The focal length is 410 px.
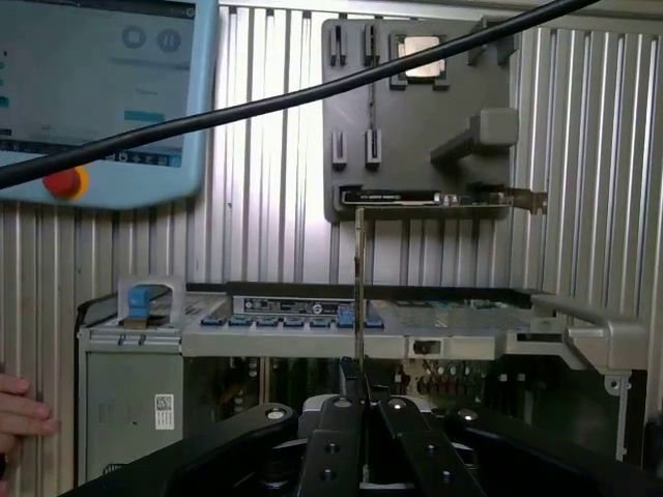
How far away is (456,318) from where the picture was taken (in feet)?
1.177

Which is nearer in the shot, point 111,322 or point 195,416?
point 111,322

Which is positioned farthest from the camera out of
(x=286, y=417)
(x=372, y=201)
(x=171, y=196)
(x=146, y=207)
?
(x=146, y=207)

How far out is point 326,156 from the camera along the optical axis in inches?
17.32

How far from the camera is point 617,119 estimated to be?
46.7 centimetres

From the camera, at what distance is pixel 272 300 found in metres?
0.438

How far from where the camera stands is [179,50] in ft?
1.311

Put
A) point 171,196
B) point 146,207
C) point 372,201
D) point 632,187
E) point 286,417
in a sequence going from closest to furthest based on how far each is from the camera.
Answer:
point 286,417, point 372,201, point 171,196, point 146,207, point 632,187

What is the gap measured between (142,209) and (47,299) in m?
0.141

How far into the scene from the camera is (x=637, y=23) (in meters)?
0.465

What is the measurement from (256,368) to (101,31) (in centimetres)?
37.3

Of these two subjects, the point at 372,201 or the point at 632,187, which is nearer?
the point at 372,201

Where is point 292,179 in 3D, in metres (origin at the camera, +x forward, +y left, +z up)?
(0.450, 0.042, 0.081)

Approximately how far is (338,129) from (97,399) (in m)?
0.330

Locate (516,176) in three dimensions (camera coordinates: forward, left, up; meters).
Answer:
(0.463, -0.212, 0.088)

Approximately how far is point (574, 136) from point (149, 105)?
1.523ft

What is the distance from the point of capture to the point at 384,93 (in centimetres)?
44.1

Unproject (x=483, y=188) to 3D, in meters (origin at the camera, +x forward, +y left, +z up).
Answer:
(0.421, -0.158, 0.067)

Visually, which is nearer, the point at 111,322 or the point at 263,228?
the point at 111,322

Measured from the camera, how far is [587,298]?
47.2 centimetres

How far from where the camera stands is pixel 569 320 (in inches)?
13.52

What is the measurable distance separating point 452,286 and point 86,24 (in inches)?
18.35

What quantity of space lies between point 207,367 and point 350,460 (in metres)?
0.302
